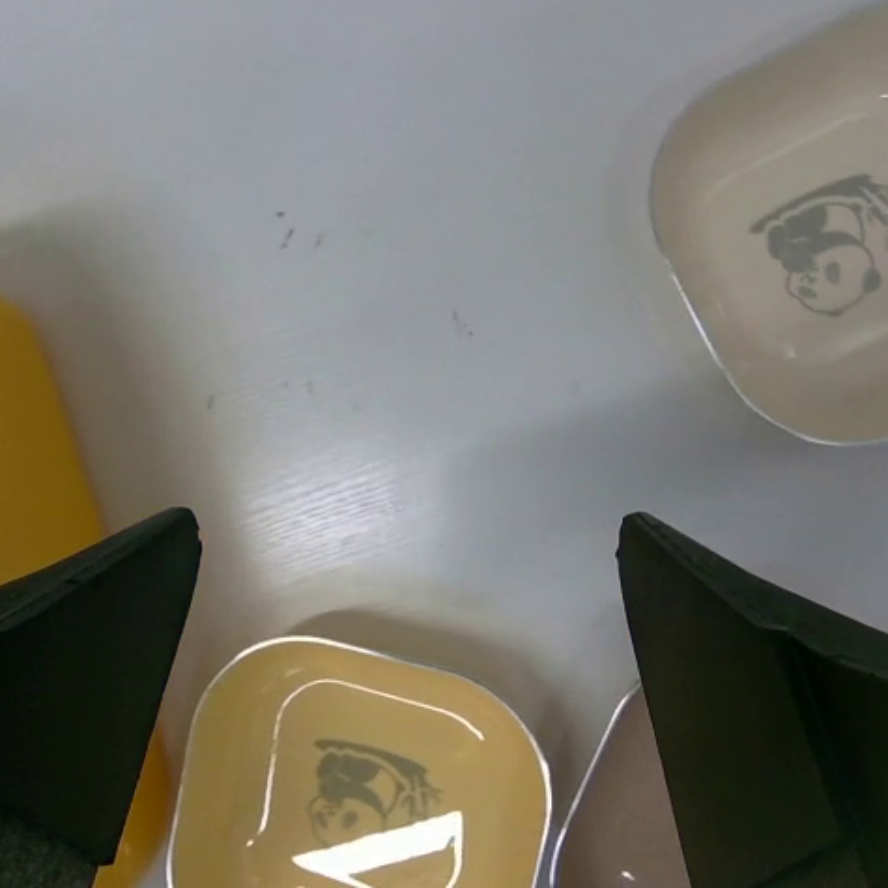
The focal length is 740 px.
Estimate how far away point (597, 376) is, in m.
0.30
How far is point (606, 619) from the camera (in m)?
0.30
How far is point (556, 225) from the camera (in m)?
0.31
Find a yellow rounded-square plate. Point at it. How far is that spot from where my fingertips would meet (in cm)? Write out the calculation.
Where the fingertips would meet: pixel (404, 528), depth ≈ 14.9 cm
Yellow rounded-square plate: pixel (344, 765), depth ≈ 31.2 cm
Forward = object depth − fingertip depth = 31.2 − 14.9 = 16.3 cm
Right of the fingertips ≈ -3.2 cm
Down from the fingertips ≈ 12.3 cm
Distance = √(forward² + right² + down²) = √(16.3² + (-3.2)² + 12.3²) = 20.7 cm
